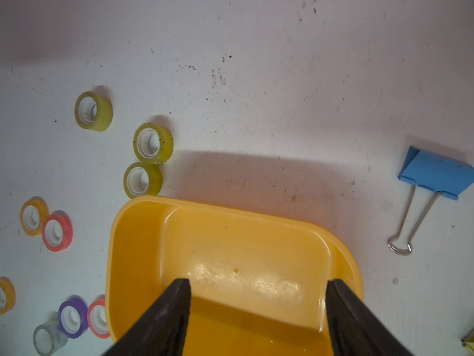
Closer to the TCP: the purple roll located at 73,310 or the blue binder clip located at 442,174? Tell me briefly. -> The blue binder clip is nearest.
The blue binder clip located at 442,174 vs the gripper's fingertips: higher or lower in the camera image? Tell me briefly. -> In the camera image, the blue binder clip located at 442,174 appears higher than the gripper's fingertips.
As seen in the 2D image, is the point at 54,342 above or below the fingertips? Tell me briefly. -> In the 2D image, the point at 54,342 is below the fingertips.
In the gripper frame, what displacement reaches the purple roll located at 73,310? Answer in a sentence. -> It's 0.296 m left, 0.221 m down and 0.124 m forward in the gripper's frame.
